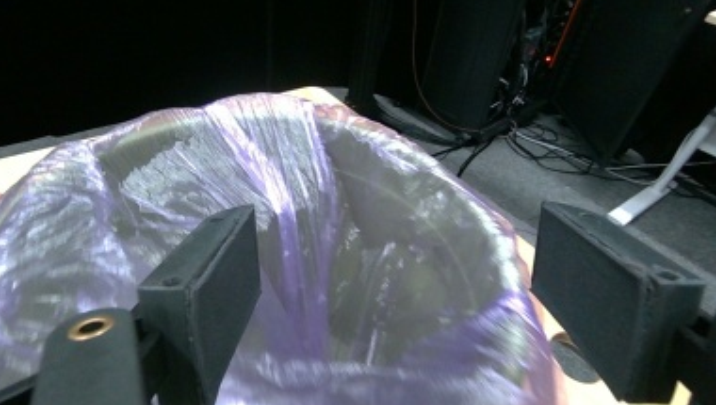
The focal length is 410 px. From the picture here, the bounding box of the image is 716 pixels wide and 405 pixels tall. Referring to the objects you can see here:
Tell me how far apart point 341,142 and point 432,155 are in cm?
149.4

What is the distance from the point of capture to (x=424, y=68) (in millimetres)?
1594

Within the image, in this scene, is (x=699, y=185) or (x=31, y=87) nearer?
(x=31, y=87)

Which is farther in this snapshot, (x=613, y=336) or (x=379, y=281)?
(x=379, y=281)

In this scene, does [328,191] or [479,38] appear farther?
[479,38]

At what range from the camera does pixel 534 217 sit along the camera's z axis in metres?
1.49

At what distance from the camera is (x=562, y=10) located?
5.535ft

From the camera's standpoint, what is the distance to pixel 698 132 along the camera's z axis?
1.46 m

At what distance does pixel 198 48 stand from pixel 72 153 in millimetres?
1306

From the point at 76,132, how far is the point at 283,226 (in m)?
1.40

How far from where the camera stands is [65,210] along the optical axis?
0.16m

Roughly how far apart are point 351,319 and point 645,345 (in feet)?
0.66

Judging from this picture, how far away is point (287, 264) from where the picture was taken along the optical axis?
0.699 feet

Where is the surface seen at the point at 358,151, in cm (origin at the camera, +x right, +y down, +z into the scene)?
(0.1, -2.9, 23.1)

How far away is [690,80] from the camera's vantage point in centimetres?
142.3

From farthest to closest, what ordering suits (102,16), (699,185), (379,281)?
(699,185)
(102,16)
(379,281)

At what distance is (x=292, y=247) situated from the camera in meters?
0.21

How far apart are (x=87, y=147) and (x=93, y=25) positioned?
4.040 feet

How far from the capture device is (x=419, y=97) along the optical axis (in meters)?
1.65

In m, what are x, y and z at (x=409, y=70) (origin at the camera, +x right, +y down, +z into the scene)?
(0.206, -0.524, 1.616)

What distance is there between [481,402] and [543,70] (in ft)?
6.64

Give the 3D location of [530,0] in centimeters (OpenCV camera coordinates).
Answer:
(67.8, -79.4, 158.5)

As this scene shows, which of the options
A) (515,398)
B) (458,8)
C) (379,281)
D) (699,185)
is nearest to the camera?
(515,398)
